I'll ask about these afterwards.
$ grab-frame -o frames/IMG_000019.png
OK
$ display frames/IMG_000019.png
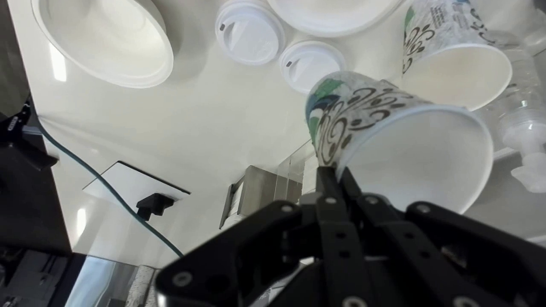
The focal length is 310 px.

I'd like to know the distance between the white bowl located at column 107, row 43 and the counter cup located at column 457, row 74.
~42.8 cm.
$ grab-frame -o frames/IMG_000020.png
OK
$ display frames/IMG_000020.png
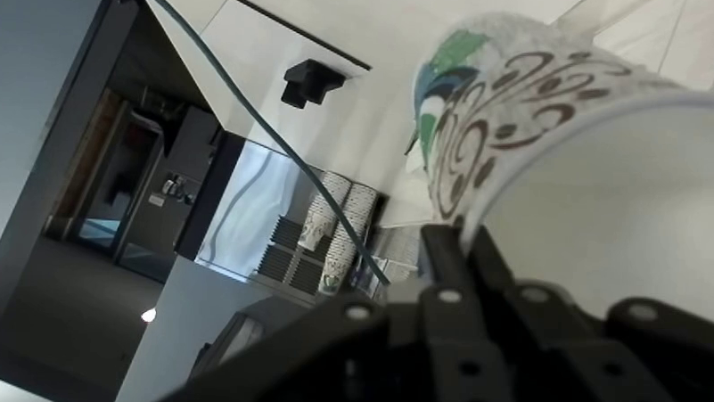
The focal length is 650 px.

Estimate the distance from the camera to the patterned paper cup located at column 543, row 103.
~16.3 cm.
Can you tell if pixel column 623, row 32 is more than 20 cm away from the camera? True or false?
True.
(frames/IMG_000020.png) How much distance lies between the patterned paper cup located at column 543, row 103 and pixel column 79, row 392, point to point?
~460.7 cm.
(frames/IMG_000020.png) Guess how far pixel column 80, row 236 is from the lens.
~635.6 cm.
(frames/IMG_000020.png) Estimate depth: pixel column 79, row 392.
~419.0 cm.
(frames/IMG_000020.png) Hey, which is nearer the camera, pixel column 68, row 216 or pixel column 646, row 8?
Pixel column 646, row 8.
